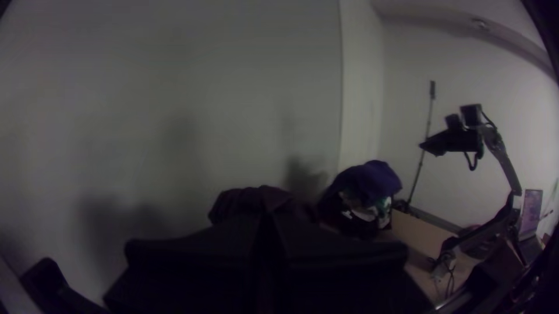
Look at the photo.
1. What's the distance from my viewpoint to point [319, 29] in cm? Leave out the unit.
85
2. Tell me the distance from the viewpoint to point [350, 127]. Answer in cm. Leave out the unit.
131
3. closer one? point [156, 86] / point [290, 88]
point [156, 86]
